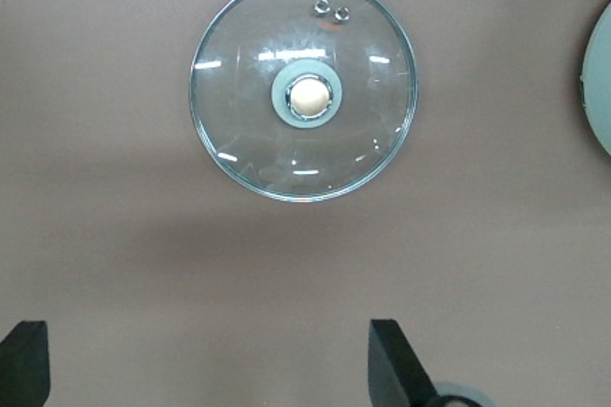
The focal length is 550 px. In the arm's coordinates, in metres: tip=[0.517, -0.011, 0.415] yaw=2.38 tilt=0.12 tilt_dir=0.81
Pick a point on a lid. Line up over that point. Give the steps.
Lid: pixel (304, 84)
Going straight down, the gripper lands at: (234, 103)
Error right in the image ≈ 0.069 m
Error up in the image ≈ 0.023 m
Image right, in the arm's axes = (cos(yaw), sin(yaw)) = (cos(2.38), sin(2.38)) = (-0.724, 0.690)
Image up, in the arm's axes = (-sin(yaw), cos(yaw)) = (-0.690, -0.724)
Move = error right × image right + error up × image up = 0.069 × (-0.724, 0.690) + 0.023 × (-0.690, -0.724) = (-0.066, 0.031) m
New position = tip + move = (0.517, -0.011) + (-0.066, 0.031) = (0.451, 0.020) m
Length of the move = √((-0.066)² + 0.031²) = 0.073 m
Lined up to begin with (within 0.02 m)? 0.073 ≥ 0.02, so no
